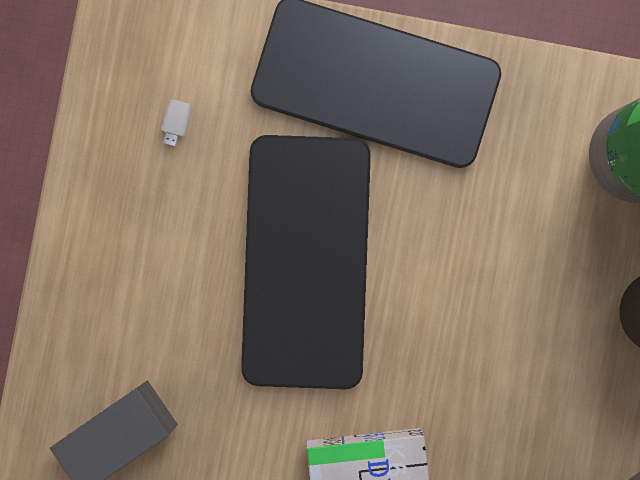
how far apart the point at column 445, row 293 and the plug at column 175, row 121
In mm, please. Format: JSON
Answer:
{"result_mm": 194}
The plug at column 175, row 121: less than 390 millimeters from camera? Format: JSON
Answer:
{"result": false}
What is the depth value of the phone at column 306, row 262? In mm, please. Format: JSON
Answer:
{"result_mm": 659}
need distance the point at column 350, row 245 to the phone at column 306, row 262
In mm, please. Format: JSON
Answer:
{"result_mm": 28}
Could you estimate how far the block at column 115, row 435 is from the camera? In mm, please. Format: JSON
Answer:
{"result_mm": 623}
The point at column 350, row 245 — depth? In mm, please. Format: JSON
Answer:
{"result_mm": 659}
